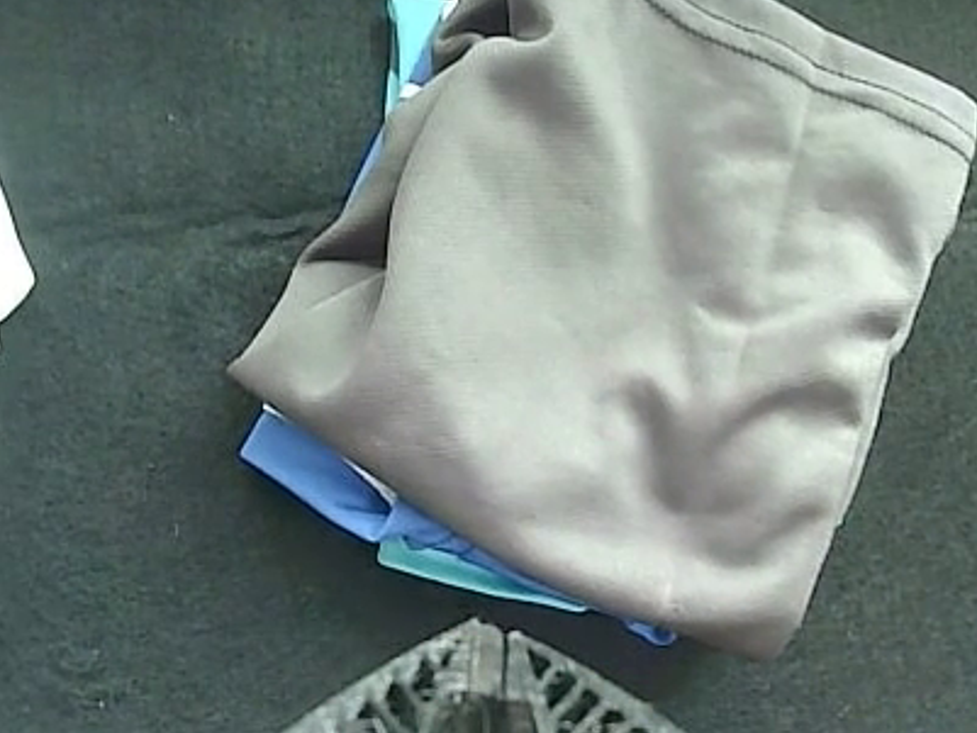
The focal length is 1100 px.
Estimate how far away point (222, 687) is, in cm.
30.3
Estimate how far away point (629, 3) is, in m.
0.302
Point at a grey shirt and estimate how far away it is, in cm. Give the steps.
Position in the image: (659, 312)
Edge pixels: (485, 549), (785, 8)
Span in pixels = √((785 − 485)² + (549 − 8)²) = 619 px
Physical span ≈ 17.1 cm
Depth = focal length × physical span ÷ span in pixels = 1100 × 17.1 ÷ 619 = 30.4 cm
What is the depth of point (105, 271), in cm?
30.8
